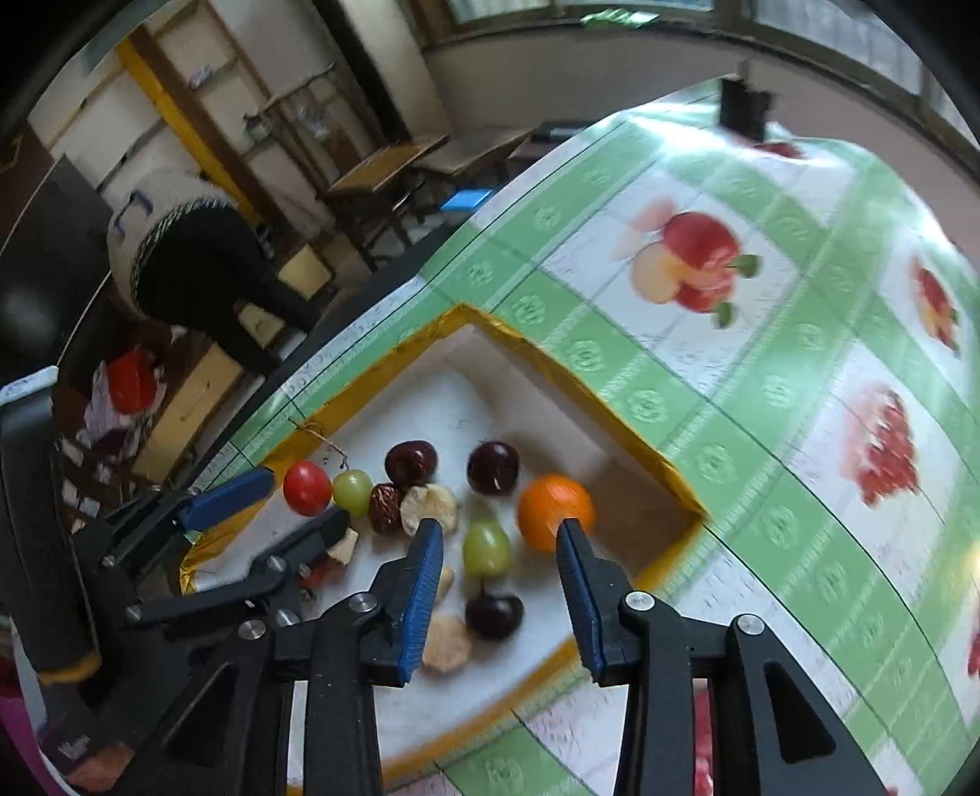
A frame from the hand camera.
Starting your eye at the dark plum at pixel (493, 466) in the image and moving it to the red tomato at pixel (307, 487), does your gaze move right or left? Left
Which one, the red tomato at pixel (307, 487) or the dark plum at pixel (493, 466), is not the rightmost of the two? The red tomato
